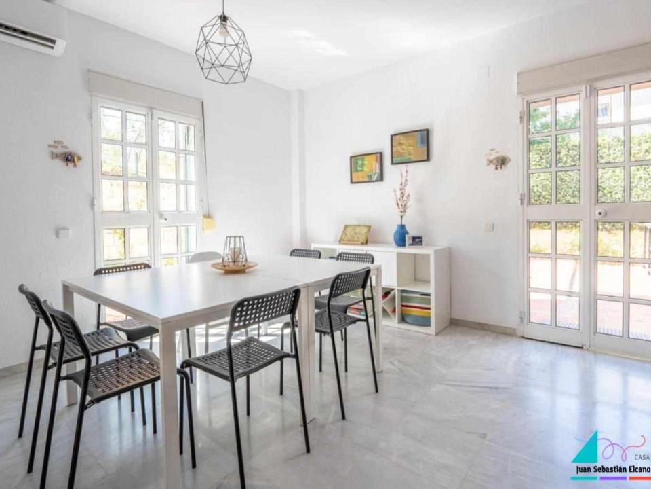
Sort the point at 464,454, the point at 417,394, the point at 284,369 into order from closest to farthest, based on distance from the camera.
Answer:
the point at 464,454 < the point at 417,394 < the point at 284,369

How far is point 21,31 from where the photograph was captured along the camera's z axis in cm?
284

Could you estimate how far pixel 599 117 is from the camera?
10.6ft

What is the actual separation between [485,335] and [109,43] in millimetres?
4419

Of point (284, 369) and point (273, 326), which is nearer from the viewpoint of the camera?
point (284, 369)

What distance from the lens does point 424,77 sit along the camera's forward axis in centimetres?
419

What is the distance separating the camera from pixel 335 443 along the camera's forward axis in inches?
80.2

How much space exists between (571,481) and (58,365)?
7.89 ft

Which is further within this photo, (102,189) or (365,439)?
(102,189)

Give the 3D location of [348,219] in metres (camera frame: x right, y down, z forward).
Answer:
(0.29, -0.32, 4.91)

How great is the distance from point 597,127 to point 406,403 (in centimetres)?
277

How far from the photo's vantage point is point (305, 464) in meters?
1.87

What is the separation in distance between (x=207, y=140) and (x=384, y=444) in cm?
349

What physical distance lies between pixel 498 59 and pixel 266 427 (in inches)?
149

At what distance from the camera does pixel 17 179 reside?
2.97 m

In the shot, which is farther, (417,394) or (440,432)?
(417,394)

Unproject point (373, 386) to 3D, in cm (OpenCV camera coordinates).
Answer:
(34, 99, 270)

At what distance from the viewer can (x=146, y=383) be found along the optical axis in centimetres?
170

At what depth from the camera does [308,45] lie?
3.93 metres

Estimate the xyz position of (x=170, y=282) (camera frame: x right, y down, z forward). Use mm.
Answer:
(-915, 226, 2275)

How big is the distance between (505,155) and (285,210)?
2.78 meters

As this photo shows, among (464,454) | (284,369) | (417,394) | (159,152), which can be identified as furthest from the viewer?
(159,152)

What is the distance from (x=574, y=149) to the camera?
11.0ft
